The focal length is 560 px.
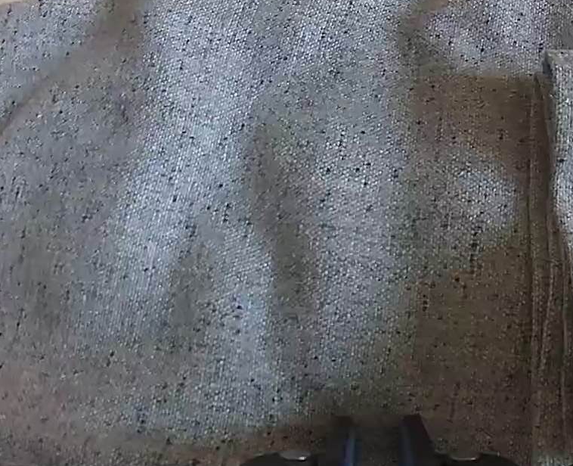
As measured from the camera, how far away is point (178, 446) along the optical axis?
0.145m

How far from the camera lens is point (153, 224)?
0.543 feet

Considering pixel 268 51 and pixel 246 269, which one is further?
pixel 268 51

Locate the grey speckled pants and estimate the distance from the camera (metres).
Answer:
(286, 190), 0.172 metres

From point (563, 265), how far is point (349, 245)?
0.060 meters

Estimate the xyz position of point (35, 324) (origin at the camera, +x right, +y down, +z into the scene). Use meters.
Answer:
(-0.080, 0.026, 0.163)

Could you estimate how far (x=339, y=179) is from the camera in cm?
16.9

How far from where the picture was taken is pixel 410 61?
0.182 m

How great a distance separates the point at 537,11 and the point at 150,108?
0.137 meters

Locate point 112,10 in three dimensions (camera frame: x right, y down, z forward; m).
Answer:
(-0.066, -0.082, 0.189)

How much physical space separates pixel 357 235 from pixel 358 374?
0.131ft

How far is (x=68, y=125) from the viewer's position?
0.585 ft

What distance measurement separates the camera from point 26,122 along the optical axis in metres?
0.182

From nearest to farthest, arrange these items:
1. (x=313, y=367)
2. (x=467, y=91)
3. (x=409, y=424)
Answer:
(x=409, y=424), (x=313, y=367), (x=467, y=91)

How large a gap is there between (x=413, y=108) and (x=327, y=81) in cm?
3.0

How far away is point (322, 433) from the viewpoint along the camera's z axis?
0.143 m

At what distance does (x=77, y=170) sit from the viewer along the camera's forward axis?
173 mm

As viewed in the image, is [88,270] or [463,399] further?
[88,270]
